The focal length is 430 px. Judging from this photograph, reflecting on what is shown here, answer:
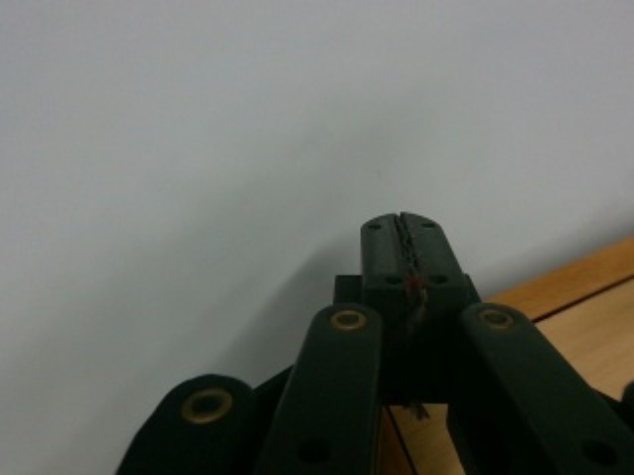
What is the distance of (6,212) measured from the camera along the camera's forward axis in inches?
5.66

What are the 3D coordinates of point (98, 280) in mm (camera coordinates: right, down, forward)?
(-64, 13, 132)

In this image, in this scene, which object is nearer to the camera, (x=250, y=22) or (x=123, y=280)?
(x=123, y=280)

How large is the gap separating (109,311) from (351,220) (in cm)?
7.5

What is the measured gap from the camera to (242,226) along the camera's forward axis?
0.14 meters

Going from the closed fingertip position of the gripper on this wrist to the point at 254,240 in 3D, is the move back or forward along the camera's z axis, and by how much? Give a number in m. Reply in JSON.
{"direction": "forward", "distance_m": 0.021}

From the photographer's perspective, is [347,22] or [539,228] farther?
[347,22]

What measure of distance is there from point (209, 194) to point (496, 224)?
0.09 metres

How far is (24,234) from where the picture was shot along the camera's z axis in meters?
0.14

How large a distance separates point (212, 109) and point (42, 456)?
0.11 meters

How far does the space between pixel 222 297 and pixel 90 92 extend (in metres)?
0.09

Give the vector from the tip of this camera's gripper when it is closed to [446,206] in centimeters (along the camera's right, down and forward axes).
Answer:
(2.0, -1.7, 1.9)

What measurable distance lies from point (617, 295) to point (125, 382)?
0.14m

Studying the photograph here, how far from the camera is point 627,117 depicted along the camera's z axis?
0.14 m

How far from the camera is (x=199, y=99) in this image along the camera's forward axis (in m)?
0.15

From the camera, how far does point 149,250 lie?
135 millimetres

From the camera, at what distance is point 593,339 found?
107 mm

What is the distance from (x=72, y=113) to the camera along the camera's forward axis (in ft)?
0.51

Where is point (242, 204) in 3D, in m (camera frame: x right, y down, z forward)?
(-0.023, -0.010, 0.138)

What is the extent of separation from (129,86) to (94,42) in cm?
2.7

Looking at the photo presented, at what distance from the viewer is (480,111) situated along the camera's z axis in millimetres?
143

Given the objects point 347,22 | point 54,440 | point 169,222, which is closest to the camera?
point 54,440

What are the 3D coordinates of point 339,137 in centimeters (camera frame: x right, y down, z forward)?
(0.8, -3.3, 14.4)

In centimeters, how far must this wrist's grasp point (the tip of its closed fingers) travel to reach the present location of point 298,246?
3.2

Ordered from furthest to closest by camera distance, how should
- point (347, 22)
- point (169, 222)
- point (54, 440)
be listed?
point (347, 22) > point (169, 222) > point (54, 440)

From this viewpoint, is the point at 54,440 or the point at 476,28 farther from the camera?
the point at 476,28

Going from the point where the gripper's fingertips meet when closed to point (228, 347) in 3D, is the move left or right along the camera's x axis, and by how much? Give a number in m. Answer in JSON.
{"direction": "left", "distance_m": 0.044}
